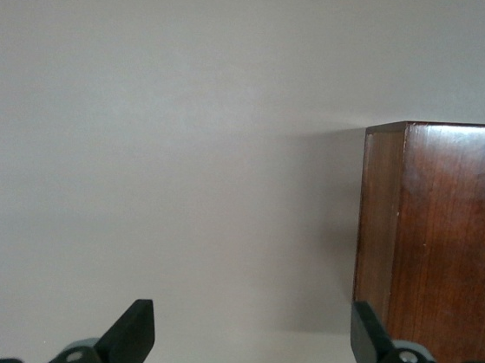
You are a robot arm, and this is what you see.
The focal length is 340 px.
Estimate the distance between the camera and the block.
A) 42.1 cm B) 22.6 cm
A) 42.1 cm
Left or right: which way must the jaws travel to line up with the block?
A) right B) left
A) right
